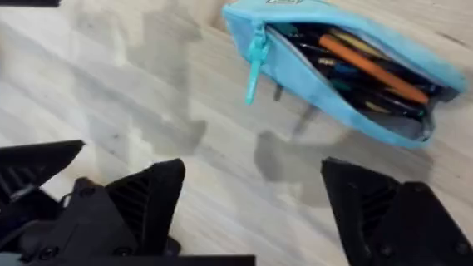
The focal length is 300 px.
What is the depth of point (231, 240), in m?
0.41
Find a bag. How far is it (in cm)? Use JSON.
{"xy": [347, 70], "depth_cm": 29.5}
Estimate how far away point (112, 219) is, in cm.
14.3
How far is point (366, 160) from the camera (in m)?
0.34
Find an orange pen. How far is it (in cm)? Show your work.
Pixel: (371, 66)
Opposite edges: (321, 37), (426, 103)
Span in the image = √((426 − 321)² + (103 − 37)²) = 124 px
True span ≈ 11.2 cm
Distance = focal length × true span / span in the image = 300 × 11.2 / 124 = 27.1 cm
